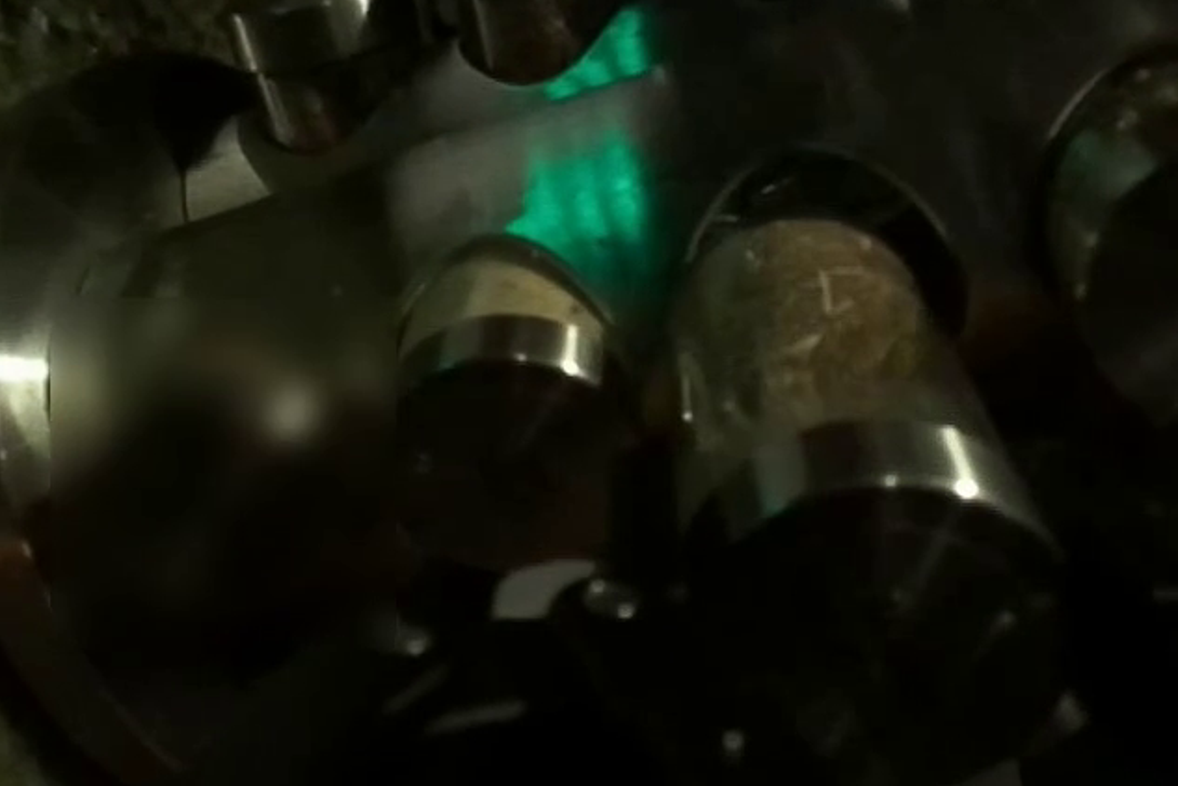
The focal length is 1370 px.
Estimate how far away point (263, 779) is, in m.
0.099
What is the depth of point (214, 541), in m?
0.248
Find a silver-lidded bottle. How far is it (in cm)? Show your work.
Pixel: (328, 36)
Opposite edges: (256, 78), (424, 36)
Size in the image = √((424 − 256)² + (78 − 36)²) = 173 px
Physical size ≈ 3.9 cm
Depth = focal length × physical size ÷ size in the image = 1370 × 3.9 ÷ 173 = 30.9 cm
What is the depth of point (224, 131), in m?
0.338
